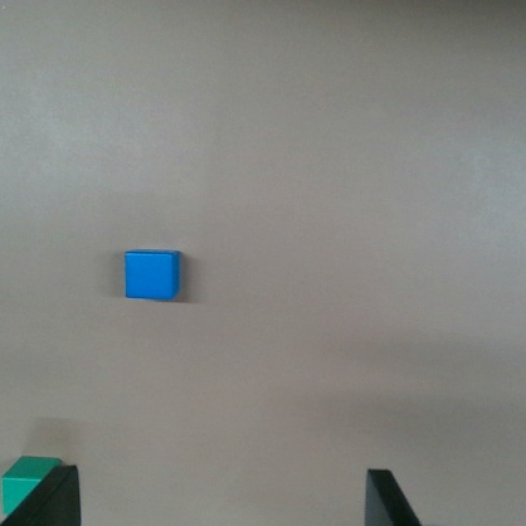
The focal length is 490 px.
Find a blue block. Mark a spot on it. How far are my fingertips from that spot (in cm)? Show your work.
Where the fingertips would meet: at (227, 481), depth ≈ 16.4 cm
Blue block: at (151, 269), depth ≈ 50.5 cm
Forward = object depth - fingertip depth = 50.5 - 16.4 = 34.1 cm
Right of the fingertips ≈ -10.1 cm
Down from the fingertips ≈ -9.5 cm
Distance = √(forward² + right² + down²) = √(34.1² + (-10.1)² + (-9.5)²) = 36.8 cm
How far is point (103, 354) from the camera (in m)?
0.58
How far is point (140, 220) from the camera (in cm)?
55.0
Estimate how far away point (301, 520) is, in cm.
61.5
